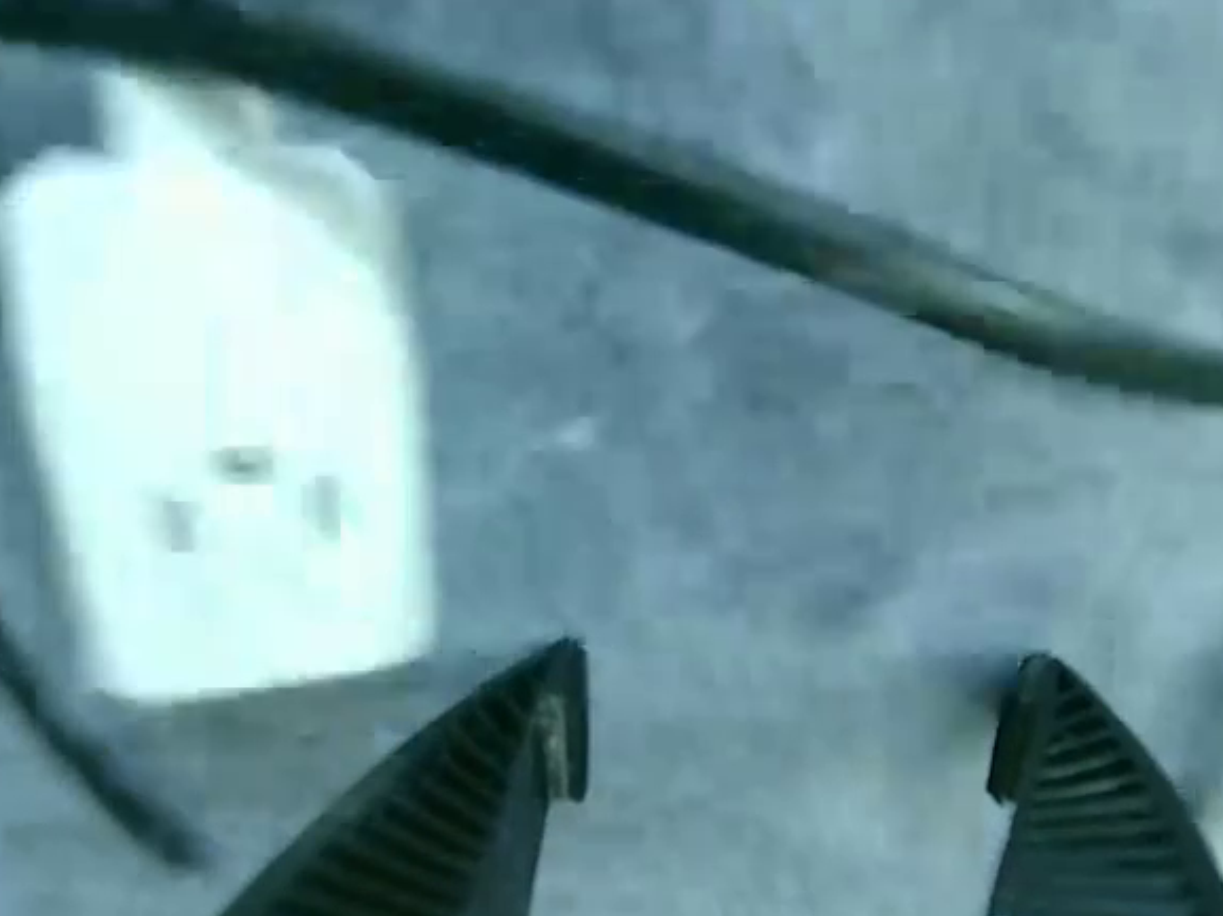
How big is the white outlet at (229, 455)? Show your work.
Physical size ≈ 6.8 cm
Opposite edges: (168, 80), (268, 687)
Size in the image = √((268 − 168)² + (687 − 80)²) = 615 px
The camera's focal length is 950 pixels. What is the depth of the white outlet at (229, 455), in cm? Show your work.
Depth = focal length × physical size / size in the image = 950 × 6.8 / 615 = 10.5 cm
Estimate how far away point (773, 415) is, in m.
0.111
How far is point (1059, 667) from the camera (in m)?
0.117
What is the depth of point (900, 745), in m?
0.123
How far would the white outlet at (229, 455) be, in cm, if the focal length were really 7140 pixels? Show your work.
Depth = focal length × physical size / size in the image = 7140 × 6.8 / 615 = 78.9 cm
